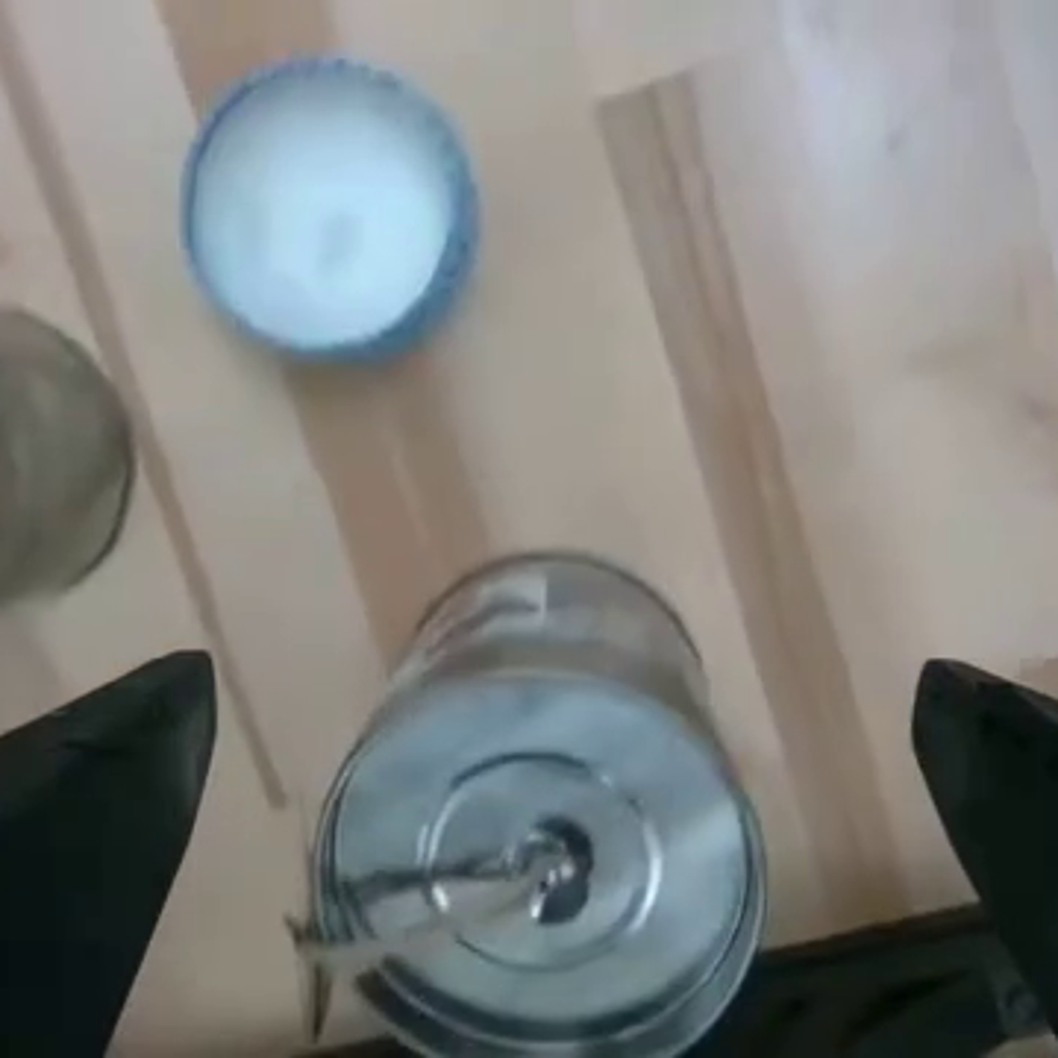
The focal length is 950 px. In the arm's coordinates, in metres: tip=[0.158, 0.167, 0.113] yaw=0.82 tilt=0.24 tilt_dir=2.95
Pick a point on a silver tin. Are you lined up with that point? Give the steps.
Silver tin: pixel (545, 824)
Where the gripper would land: (587, 526)
Offset right in the image ≈ -0.006 m
Offset up in the image ≈ -0.038 m
Image right, in the arm's axes = (cos(yaw), sin(yaw)) = (cos(0.82), sin(0.82)) = (0.682, 0.731)
Image up, in the arm's axes = (-sin(yaw), cos(yaw)) = (-0.731, 0.682)
Move = offset right × image right + offset up × image up = -0.006 × (0.682, 0.731) + (-0.038) × (-0.731, 0.682) = (0.024, -0.030) m
New position = tip + move = (0.158, 0.167) + (0.024, -0.030) = (0.182, 0.137) m
Distance to move = √(0.024² + (-0.030)²) = 0.038 m
Lined up (within 0.02 m)? 0.038 ≥ 0.02, so no
